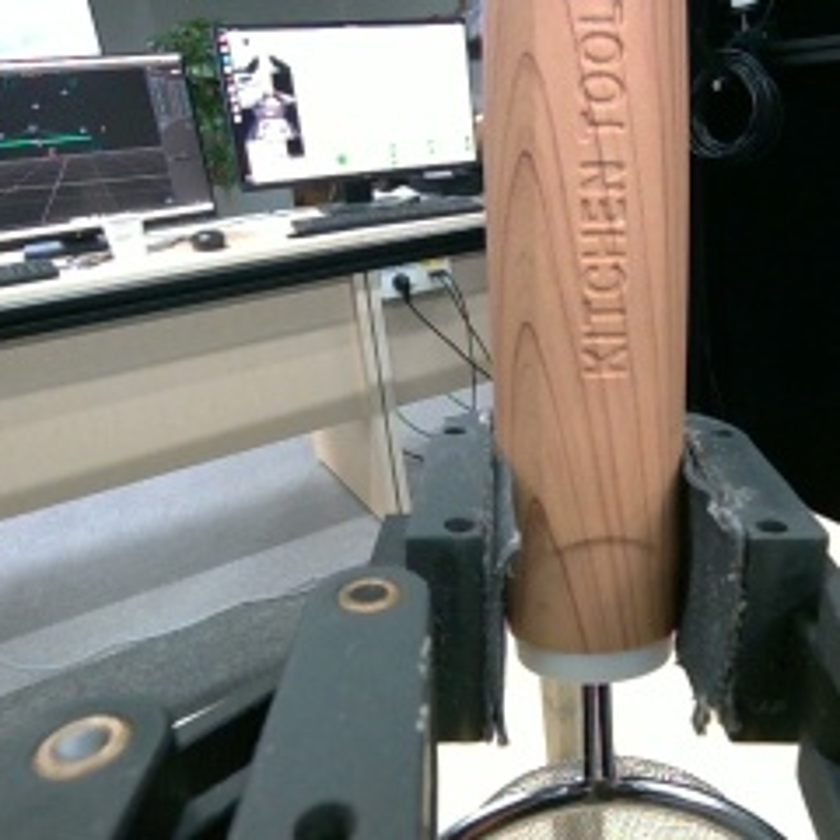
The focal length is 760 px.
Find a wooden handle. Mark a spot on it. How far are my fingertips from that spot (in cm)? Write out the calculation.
Where the fingertips would meet: at (586, 470), depth ≈ 11.4 cm
Wooden handle: at (586, 57), depth ≈ 8.6 cm
Ahead = object depth - fingertip depth = 8.6 - 11.4 = -2.8 cm
Right of the fingertips ≈ -0.2 cm
Down from the fingertips ≈ -4.8 cm
Distance = √(ahead² + right² + down²) = √((-2.8)² + (-0.2)² + (-4.8)²) = 5.6 cm
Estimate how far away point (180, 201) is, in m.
1.864
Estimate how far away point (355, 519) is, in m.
2.128
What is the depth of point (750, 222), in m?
1.391
